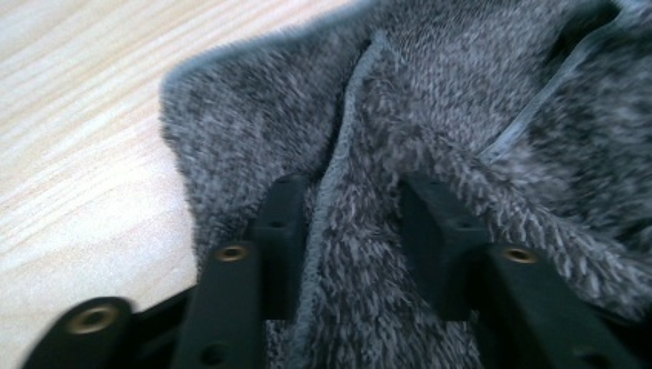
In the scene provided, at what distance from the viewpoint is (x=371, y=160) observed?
0.350 feet

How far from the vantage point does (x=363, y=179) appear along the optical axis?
0.344 ft

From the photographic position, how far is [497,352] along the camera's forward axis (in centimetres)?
6.2

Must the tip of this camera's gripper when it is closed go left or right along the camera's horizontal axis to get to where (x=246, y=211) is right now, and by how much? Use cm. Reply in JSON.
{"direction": "left", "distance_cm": 3.3}

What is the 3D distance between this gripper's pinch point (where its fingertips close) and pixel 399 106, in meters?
0.037

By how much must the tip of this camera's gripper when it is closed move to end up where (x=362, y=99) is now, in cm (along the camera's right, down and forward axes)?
(0.3, -3.8, 0.4)

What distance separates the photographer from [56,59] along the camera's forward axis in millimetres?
142

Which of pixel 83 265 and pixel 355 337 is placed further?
pixel 83 265

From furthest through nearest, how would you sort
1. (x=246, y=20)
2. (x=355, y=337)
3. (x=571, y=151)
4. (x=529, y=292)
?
(x=246, y=20), (x=571, y=151), (x=355, y=337), (x=529, y=292)

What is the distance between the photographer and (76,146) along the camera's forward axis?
5.06 inches

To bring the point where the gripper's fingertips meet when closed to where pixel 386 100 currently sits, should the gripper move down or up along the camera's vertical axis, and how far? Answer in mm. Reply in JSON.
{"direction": "up", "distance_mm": 36}

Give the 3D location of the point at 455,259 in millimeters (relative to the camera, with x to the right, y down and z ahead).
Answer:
(28, 16, 72)

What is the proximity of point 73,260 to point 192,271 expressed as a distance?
4.3cm

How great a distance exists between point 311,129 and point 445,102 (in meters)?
0.049

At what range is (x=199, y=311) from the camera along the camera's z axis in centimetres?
5.5

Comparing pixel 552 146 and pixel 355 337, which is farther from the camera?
pixel 552 146

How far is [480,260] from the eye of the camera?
70 millimetres

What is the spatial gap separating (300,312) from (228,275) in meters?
0.032

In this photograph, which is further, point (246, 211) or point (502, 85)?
point (502, 85)

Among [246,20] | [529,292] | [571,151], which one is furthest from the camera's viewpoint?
[246,20]

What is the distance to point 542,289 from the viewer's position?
5.8 centimetres

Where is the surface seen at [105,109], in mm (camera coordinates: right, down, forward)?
(-89, -30, 134)

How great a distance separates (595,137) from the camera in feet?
0.353

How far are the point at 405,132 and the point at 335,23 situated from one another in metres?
0.062

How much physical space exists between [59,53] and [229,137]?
0.321ft

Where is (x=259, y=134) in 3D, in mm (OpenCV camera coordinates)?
(-23, -17, 112)

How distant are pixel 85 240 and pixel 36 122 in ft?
0.184
